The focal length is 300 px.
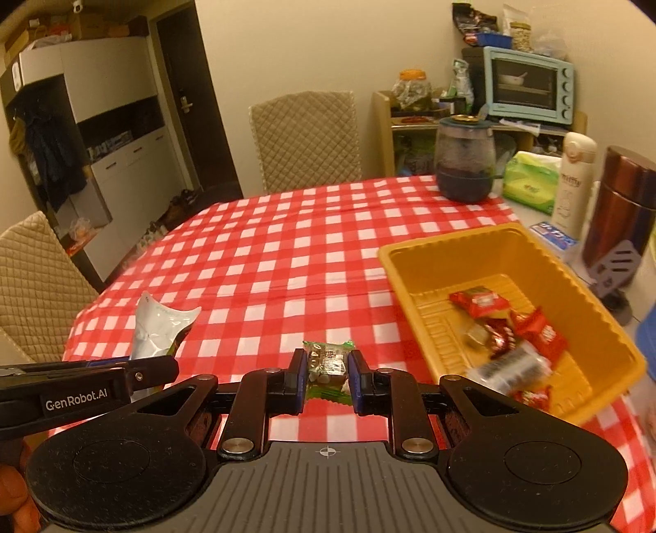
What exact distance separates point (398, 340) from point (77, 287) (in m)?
1.082

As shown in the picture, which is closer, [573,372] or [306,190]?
[573,372]

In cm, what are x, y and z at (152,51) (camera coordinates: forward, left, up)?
(201.4, 173.3, 231.0)

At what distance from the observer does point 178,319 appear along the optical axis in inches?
7.82

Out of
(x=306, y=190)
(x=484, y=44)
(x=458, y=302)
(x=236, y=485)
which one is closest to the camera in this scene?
(x=236, y=485)

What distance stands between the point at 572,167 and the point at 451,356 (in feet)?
1.232

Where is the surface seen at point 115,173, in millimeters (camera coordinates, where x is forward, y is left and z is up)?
(1898, 1675, 872)

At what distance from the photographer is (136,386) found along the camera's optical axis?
0.127 metres

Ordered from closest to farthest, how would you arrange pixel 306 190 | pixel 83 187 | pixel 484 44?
1. pixel 306 190
2. pixel 484 44
3. pixel 83 187

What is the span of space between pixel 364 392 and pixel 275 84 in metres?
1.459

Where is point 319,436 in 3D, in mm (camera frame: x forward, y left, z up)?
(257, 7, -141)

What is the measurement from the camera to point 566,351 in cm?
26.3

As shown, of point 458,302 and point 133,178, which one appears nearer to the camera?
point 458,302

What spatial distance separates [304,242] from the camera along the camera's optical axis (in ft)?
1.694

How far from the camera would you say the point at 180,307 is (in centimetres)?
43.1

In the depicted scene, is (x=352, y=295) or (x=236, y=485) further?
(x=352, y=295)

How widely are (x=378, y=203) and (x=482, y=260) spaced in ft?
0.870

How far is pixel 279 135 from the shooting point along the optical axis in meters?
1.126

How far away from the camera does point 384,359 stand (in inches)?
12.35

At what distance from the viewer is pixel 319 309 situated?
38.5 centimetres

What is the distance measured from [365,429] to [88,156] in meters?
2.545

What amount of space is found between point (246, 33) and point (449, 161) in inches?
47.22

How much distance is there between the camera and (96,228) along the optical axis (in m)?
1.835
